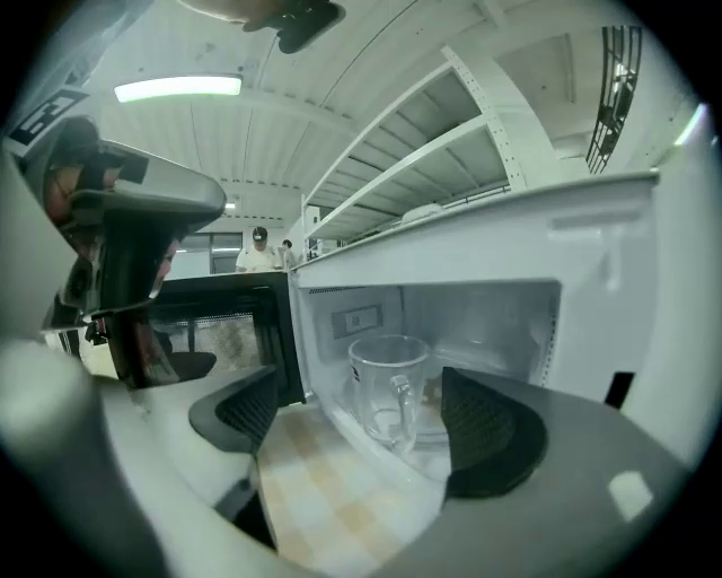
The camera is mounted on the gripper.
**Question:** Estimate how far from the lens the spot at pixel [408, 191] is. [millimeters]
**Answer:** roughly 980 mm

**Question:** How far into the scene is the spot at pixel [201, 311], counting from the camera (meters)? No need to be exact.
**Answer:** roughly 0.20 m

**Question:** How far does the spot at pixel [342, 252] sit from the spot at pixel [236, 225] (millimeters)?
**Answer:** roughly 5253 mm

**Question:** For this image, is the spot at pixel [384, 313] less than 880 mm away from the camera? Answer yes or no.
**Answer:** yes

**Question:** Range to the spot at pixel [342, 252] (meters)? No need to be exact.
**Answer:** roughly 0.15 m

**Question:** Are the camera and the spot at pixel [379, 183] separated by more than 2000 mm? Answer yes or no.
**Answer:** no

